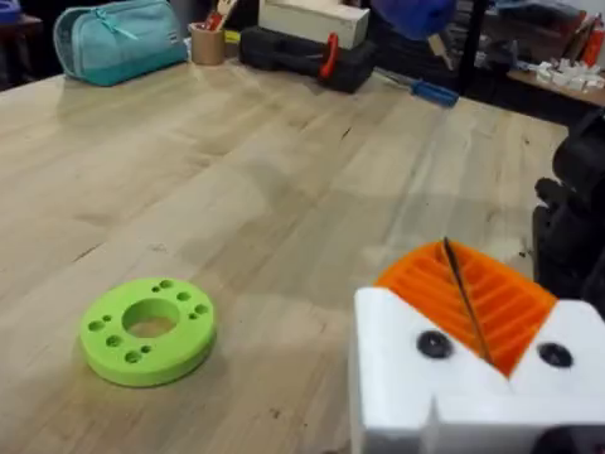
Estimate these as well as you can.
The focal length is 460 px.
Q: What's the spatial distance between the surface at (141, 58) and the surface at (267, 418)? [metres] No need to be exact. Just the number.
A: 0.63
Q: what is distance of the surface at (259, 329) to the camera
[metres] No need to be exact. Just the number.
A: 0.36
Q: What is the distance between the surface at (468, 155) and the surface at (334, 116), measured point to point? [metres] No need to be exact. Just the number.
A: 0.22
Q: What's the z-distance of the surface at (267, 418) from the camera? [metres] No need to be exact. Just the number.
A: 0.30
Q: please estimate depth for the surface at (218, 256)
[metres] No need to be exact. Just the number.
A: 0.42
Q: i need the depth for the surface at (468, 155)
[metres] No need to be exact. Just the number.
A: 0.69
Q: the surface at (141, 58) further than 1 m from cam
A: no
